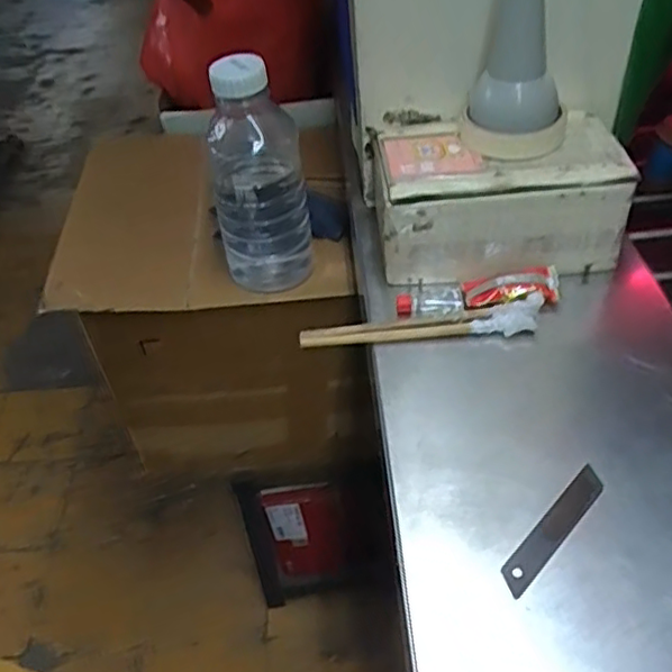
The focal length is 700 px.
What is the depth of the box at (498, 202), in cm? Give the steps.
Opposite edges: (375, 209), (636, 188)
Real size ≈ 22.4 cm
Apparent size = √((636 − 375)² + (209 − 188)²) = 262 px
Distance from the camera = focal length × real size / apparent size = 700 × 22.4 / 262 = 59.8 cm
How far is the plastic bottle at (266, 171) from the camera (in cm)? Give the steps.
Opposite edges: (240, 52), (273, 292)
Real size ≈ 23.0 cm
Apparent size = √((273 − 240)² + (292 − 52)²) = 242 px
Distance from the camera = focal length × real size / apparent size = 700 × 23.0 / 242 = 66.5 cm
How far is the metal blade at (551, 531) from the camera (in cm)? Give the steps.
Opposite edges: (597, 475), (508, 587)
Real size ≈ 8.5 cm
Apparent size = √((597 − 508)² + (587 − 475)²) = 143 px
Distance from the camera = focal length × real size / apparent size = 700 × 8.5 / 143 = 41.6 cm
